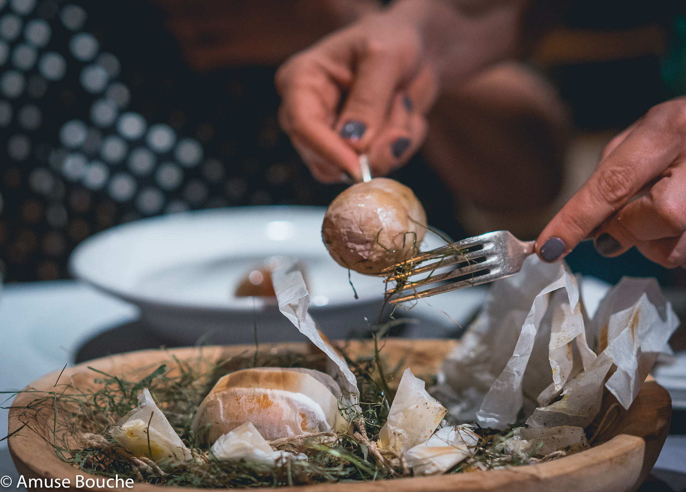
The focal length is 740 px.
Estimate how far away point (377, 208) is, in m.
0.32
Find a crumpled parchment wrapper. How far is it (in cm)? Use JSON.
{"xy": [553, 350], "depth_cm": 31.4}
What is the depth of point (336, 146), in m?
0.41
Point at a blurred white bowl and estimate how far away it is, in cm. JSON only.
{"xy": [214, 269], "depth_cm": 58.3}
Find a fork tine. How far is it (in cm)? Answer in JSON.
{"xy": [444, 250], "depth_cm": 31.8}
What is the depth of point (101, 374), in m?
0.34
